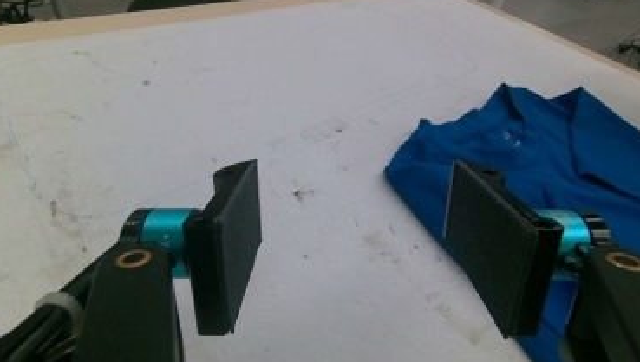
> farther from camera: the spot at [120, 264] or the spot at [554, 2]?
The spot at [554, 2]
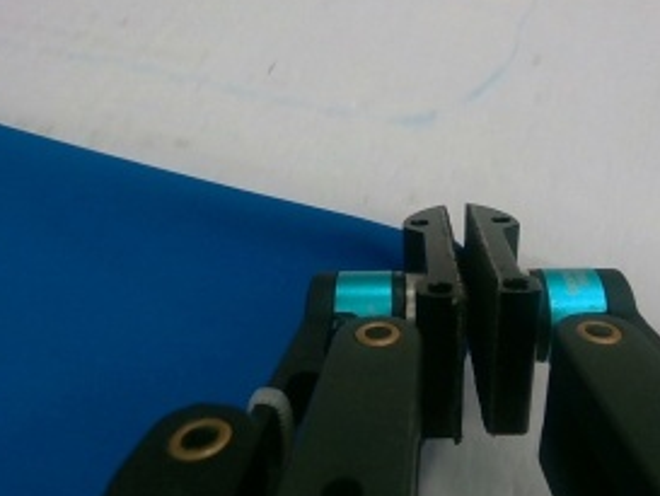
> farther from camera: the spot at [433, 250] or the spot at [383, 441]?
The spot at [433, 250]
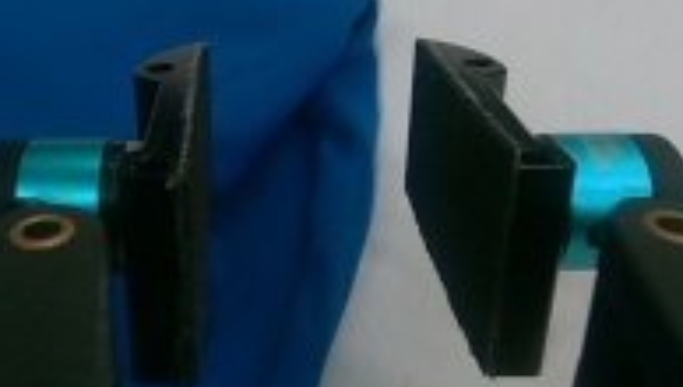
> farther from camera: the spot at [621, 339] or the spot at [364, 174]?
The spot at [364, 174]
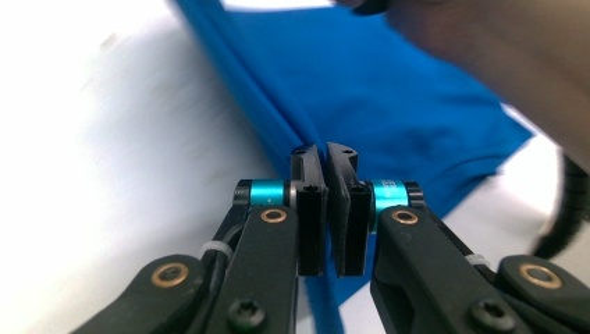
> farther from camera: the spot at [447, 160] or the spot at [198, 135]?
The spot at [447, 160]
